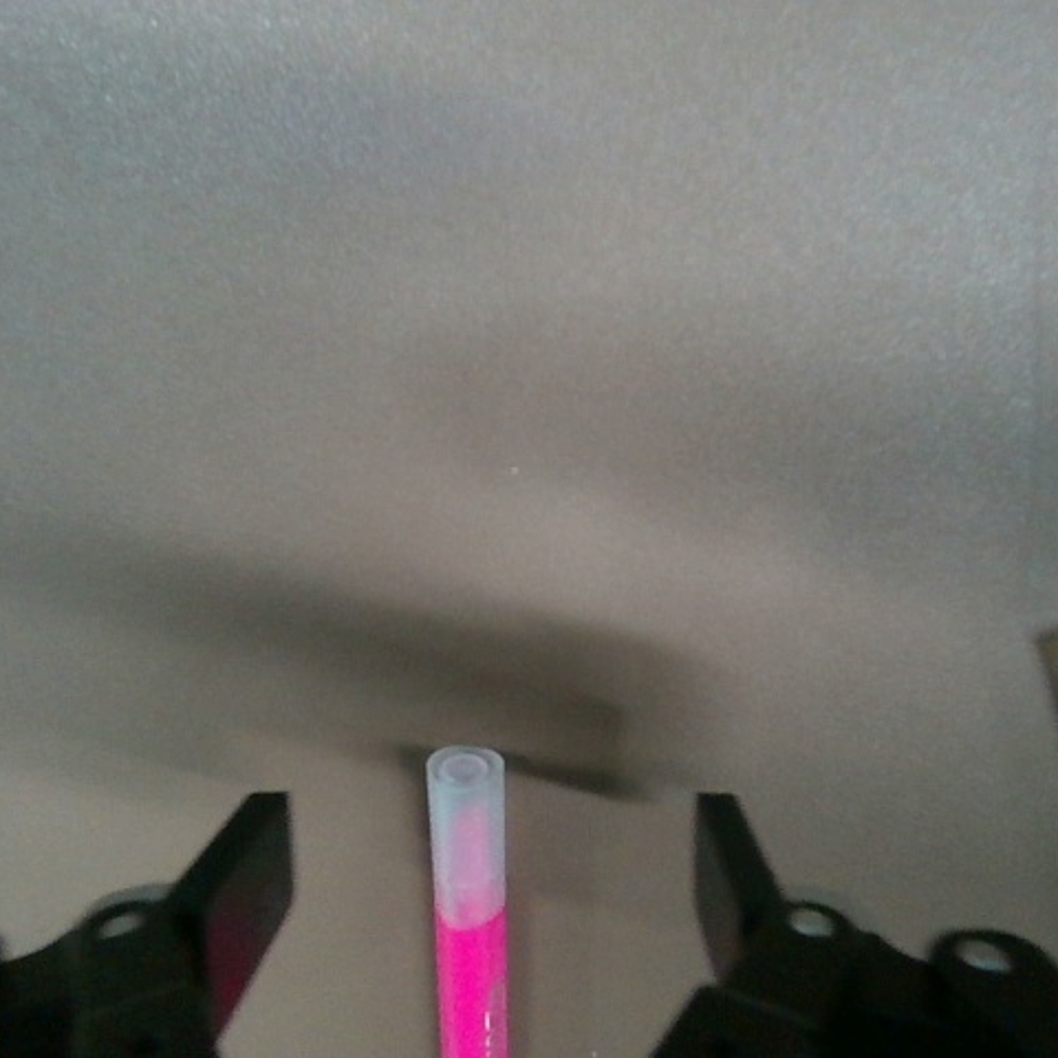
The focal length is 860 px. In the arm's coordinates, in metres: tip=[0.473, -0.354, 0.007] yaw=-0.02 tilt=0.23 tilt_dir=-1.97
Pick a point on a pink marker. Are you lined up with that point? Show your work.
Pink marker: pixel (468, 915)
Spot straight below the gripper: (500, 827)
Offset right in the picture: about -0.008 m
Offset up in the picture: about -0.021 m
Picture right, in the arm's axes = (cos(yaw), sin(yaw)) = (cos(-0.02), sin(-0.02)) = (1.000, -0.020)
Picture up, in the arm's axes = (-sin(yaw), cos(yaw)) = (0.020, 1.000)
Move = offset right * picture right + offset up * picture up = -0.008 * (1.000, -0.020) + (-0.021) * (0.020, 1.000) = (-0.008, -0.021) m
Goal = tip + move = (0.473, -0.354) + (-0.008, -0.021) = (0.465, -0.375) m
Distance to move = sqrt((-0.008)^2 + (-0.021)^2) = 0.022 m
Lined up (within 0.02 m)? 0.022 >= 0.02, so no
